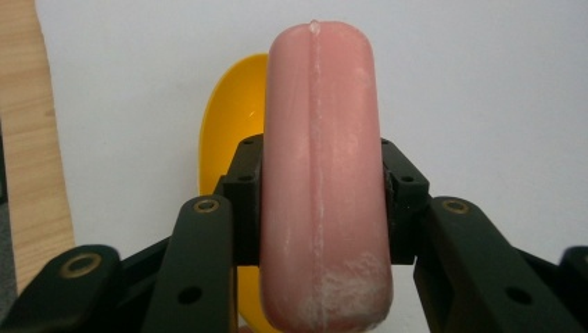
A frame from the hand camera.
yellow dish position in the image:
(x=225, y=121)
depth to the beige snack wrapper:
no beige snack wrapper in view
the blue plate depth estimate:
not visible
